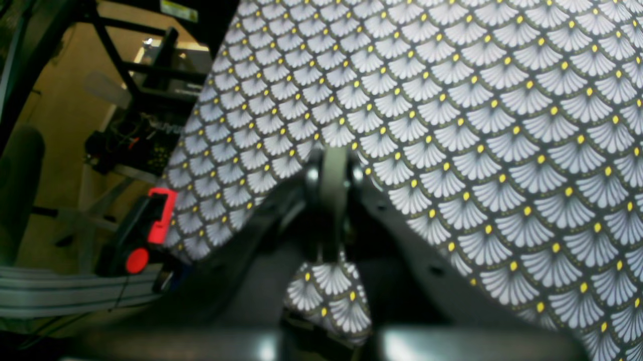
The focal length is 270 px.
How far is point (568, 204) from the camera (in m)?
0.185
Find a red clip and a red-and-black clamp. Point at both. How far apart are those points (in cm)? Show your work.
Red clip: at (162, 224), depth ≈ 27.9 cm
Red-and-black clamp: at (134, 246), depth ≈ 25.1 cm
Offset across the image ≈ 1.8 cm
Depth offset = 27.9 - 25.1 = 2.8 cm
Distance = √(offset across the image² + depth offset²) = √(1.8² + 2.8²) = 3.3 cm
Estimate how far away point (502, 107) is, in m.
0.216
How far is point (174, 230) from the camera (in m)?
0.280
